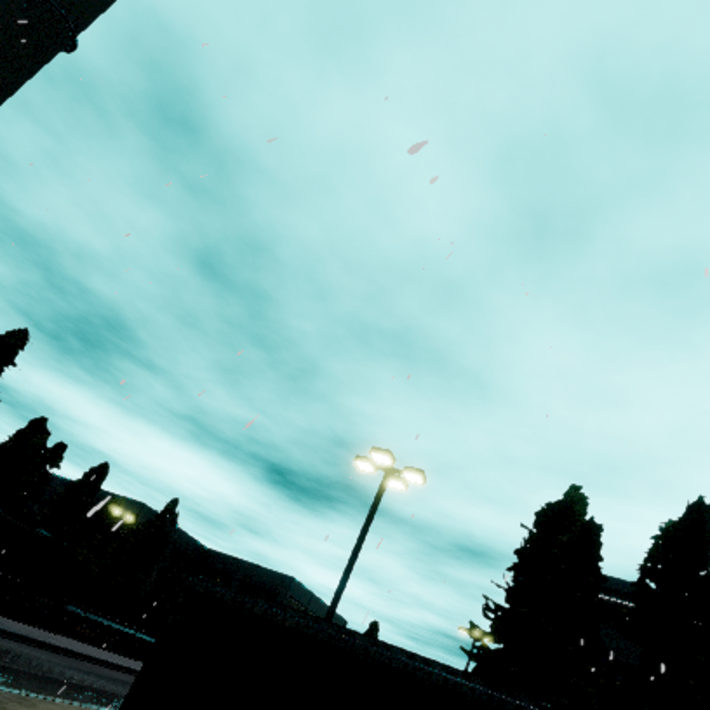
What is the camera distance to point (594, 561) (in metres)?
21.7

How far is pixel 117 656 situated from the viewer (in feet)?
120

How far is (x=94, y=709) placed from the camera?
52.9 feet

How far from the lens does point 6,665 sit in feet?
62.0

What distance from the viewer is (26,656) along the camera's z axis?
2264cm

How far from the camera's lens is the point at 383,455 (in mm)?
16975

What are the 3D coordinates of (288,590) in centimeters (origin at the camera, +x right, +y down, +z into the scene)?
(-911, 3403, 7522)

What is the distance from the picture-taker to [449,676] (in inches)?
202

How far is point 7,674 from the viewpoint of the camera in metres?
17.5

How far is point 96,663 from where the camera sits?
29.8 meters
